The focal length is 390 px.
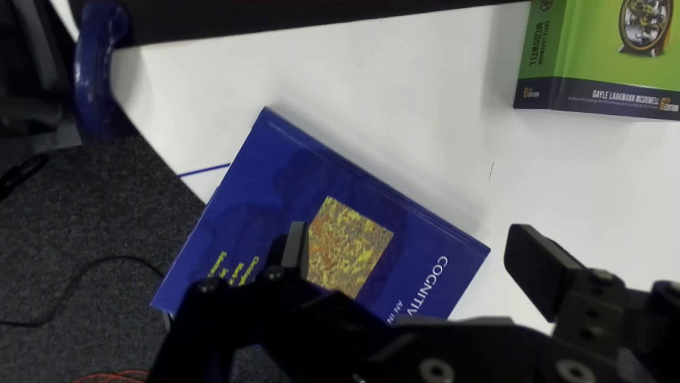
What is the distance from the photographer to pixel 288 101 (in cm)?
33.8

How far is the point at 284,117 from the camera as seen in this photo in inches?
13.33

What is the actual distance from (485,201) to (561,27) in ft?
0.584

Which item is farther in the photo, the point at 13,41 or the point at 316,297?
the point at 13,41

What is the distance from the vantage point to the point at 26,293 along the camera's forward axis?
0.945 metres

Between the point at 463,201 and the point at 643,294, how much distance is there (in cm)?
29.0

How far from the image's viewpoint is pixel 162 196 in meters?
0.965

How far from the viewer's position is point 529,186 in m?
0.428

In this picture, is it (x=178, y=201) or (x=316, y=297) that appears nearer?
(x=316, y=297)

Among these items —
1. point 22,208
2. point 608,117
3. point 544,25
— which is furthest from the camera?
point 22,208

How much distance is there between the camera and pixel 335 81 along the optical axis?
0.347m

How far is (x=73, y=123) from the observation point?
299 millimetres

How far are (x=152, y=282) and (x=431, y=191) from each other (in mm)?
878

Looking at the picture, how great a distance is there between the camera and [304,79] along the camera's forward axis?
33.9 cm

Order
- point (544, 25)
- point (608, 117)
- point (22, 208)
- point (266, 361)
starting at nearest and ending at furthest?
point (544, 25)
point (608, 117)
point (22, 208)
point (266, 361)

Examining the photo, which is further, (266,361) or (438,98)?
(266,361)

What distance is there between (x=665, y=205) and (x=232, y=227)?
1.745 ft

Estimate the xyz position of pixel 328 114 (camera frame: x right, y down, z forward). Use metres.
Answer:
(-0.011, -0.071, 0.350)

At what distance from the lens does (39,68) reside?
28.8 centimetres

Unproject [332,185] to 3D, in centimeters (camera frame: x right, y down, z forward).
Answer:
(-0.7, -0.6, 32.4)

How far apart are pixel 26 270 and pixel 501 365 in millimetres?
1167

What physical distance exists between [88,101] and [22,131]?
0.059 meters

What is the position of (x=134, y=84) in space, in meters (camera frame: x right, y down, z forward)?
(-0.160, -0.085, 0.301)
